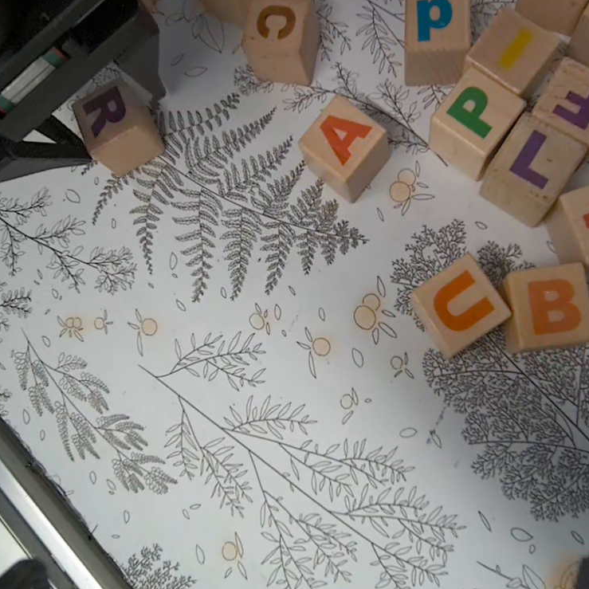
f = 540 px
Pushing it away from the image centre, which direction does the plain-wood letter block seen at x=460, y=306 go: left or right?
Answer: right
Suppose a camera move to centre the plain-wood letter block seen at x=460, y=306 is too small. Which side of centre will the plain-wood letter block seen at x=460, y=306 still be on, right or left?
Answer: right
